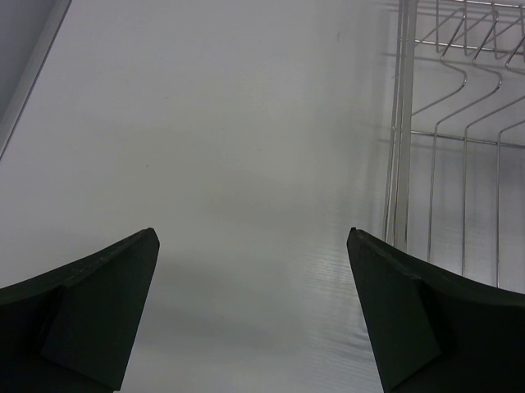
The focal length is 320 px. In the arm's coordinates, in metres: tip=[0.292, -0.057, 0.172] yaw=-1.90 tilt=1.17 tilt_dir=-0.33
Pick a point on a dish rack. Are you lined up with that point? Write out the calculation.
Dish rack: pixel (458, 124)
Going straight down, the gripper lands at: (259, 268)
Offset right in the image ≈ 0.213 m
Offset up in the image ≈ 0.146 m
Image right, in the arm's axes = (cos(yaw), sin(yaw)) = (cos(-1.90), sin(-1.90)) = (-0.323, -0.946)
Image up, in the arm's axes = (-sin(yaw), cos(yaw)) = (0.946, -0.323)
Move = offset right * image right + offset up * image up = 0.213 * (-0.323, -0.946) + 0.146 * (0.946, -0.323) = (0.069, -0.249) m
New position = tip + move = (0.292, -0.057) + (0.069, -0.249) = (0.361, -0.306) m
Distance to move = sqrt(0.069^2 + (-0.249)^2) = 0.258 m
Lined up (within 0.02 m)? 0.258 >= 0.02, so no
